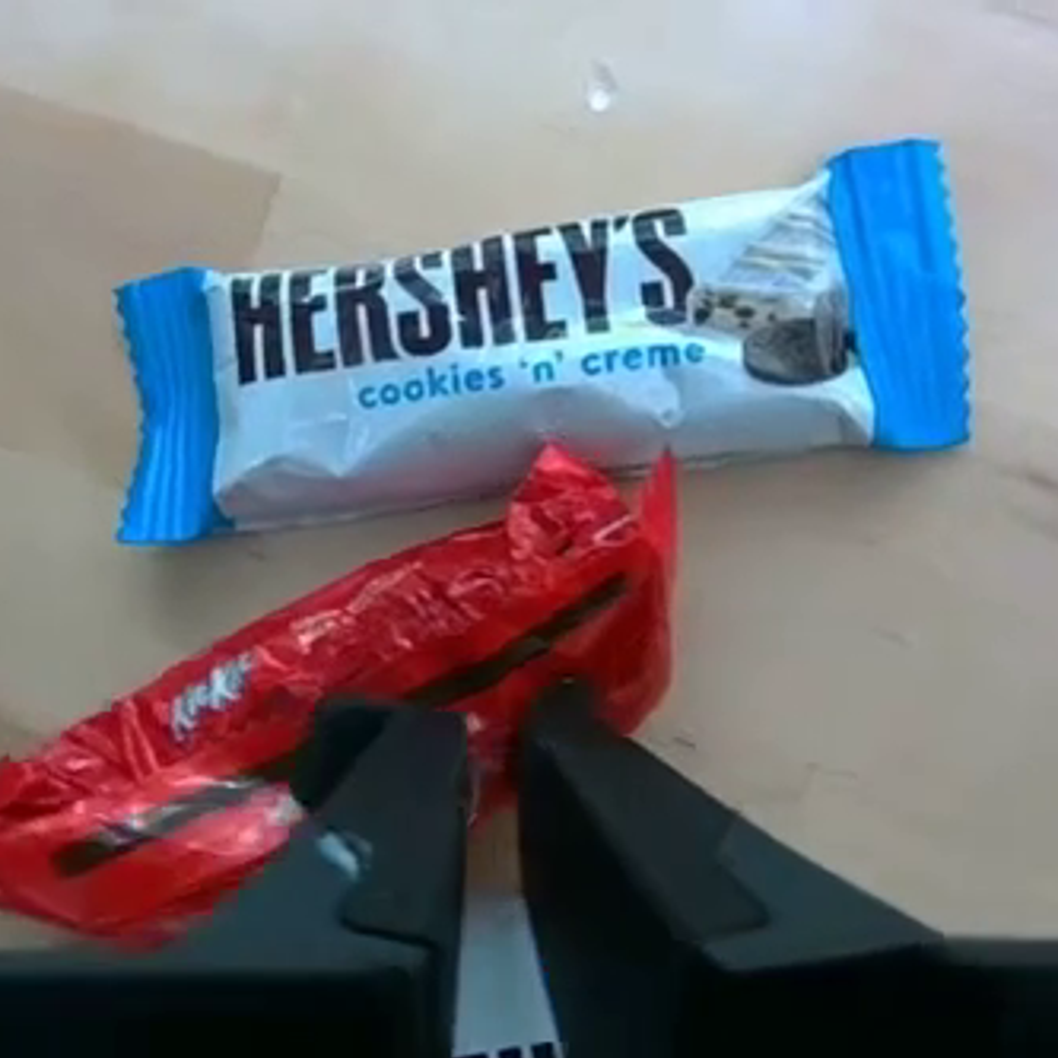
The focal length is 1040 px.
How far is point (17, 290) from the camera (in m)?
0.13
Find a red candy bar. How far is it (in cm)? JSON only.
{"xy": [131, 821], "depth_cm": 10.4}
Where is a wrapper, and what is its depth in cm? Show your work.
Location: (729, 328)
Edges: (142, 391), (959, 290)
Size in pixels = sqrt((959 - 142)^2 + (391 - 290)^2) = 823 px
Real size: about 8.9 cm
Depth = focal length * real size / size in pixels = 1040 * 8.9 / 823 = 11.2 cm
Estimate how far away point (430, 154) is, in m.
0.12
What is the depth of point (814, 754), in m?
0.11
